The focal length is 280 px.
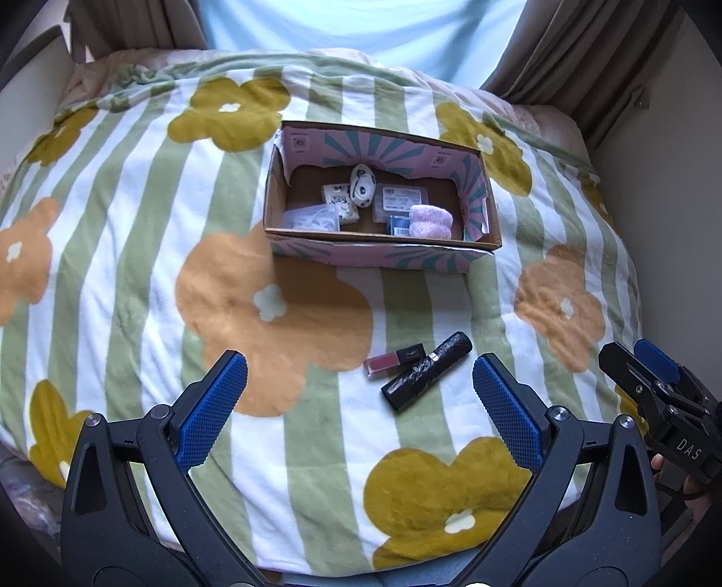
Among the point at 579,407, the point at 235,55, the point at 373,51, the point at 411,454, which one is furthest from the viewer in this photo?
the point at 373,51

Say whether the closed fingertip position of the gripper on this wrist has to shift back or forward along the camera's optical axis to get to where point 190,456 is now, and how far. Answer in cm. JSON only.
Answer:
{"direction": "back", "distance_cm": 7.2}

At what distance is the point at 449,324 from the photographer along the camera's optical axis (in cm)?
40.2

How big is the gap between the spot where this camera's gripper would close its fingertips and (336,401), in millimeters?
230

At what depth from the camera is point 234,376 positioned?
0.098 metres

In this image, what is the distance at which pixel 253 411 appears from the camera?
290 mm

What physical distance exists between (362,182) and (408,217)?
88 mm

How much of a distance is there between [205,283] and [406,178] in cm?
35.9

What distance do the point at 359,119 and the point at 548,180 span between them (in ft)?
1.518

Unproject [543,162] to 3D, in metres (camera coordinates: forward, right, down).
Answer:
(0.563, 0.474, -0.300)

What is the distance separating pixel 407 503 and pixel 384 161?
48.8 centimetres

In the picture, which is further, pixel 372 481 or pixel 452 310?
pixel 452 310

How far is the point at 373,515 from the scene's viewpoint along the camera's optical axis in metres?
0.237

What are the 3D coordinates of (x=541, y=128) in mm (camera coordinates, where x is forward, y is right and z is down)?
(667, 584, -485)

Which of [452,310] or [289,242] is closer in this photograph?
[289,242]

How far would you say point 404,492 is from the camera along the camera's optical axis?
0.850 ft

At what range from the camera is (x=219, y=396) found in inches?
3.32

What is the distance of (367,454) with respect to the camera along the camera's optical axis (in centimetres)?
29.2

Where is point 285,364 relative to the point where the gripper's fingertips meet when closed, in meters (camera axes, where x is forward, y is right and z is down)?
(0.199, -0.094, 0.073)

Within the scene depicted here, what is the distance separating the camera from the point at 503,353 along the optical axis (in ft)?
1.303

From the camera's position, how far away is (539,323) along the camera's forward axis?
0.435m

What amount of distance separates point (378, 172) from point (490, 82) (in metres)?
0.676

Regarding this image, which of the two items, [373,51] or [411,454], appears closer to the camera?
[411,454]

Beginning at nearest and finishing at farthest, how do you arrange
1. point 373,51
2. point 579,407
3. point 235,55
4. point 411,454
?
point 411,454 → point 579,407 → point 235,55 → point 373,51

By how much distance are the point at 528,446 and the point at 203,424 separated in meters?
0.102

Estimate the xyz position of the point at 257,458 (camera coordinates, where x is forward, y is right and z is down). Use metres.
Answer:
(0.259, -0.120, 0.211)

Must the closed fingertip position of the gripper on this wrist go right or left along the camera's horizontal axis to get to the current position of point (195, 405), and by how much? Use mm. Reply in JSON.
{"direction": "left", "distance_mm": 53}
